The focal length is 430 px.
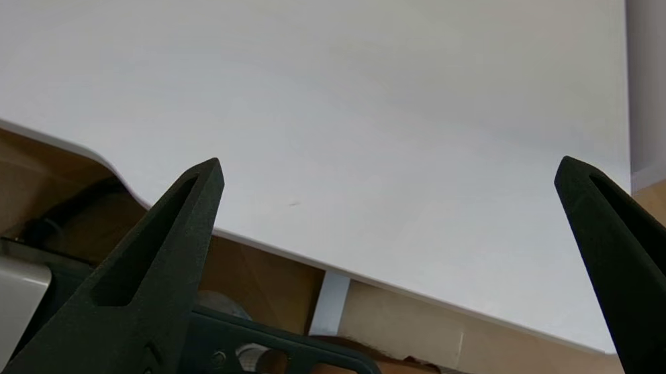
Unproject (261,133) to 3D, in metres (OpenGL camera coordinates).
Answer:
(-0.054, 0.041, -0.333)

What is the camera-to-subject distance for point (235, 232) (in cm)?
30.0

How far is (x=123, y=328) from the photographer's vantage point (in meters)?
0.073

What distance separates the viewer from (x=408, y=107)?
1.243 ft

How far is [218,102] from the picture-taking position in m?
0.334

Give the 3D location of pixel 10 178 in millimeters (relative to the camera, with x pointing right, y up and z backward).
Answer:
(-573, 15, -785)

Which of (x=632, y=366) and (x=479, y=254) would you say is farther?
(x=479, y=254)

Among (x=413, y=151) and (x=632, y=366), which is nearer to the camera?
(x=632, y=366)

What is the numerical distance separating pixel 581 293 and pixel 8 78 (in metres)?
0.460

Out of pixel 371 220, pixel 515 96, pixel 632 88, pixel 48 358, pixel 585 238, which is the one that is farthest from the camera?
pixel 632 88

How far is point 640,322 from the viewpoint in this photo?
82 millimetres

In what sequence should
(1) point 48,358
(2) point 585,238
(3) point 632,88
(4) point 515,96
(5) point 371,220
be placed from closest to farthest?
(1) point 48,358 < (2) point 585,238 < (5) point 371,220 < (4) point 515,96 < (3) point 632,88

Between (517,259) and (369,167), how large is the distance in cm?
14.3

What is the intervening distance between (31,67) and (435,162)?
0.309 meters

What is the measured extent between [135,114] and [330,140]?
14.4cm

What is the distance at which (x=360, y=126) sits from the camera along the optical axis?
0.359m

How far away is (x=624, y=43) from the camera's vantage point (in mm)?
496

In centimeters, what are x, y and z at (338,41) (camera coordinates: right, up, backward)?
(0.5, 13.0, -38.7)

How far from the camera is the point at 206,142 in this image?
0.320 metres

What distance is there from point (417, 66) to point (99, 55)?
0.861 feet

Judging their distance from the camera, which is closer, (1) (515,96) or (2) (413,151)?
(2) (413,151)

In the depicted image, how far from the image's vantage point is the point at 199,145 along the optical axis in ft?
1.042

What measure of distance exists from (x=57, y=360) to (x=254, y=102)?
29.1cm
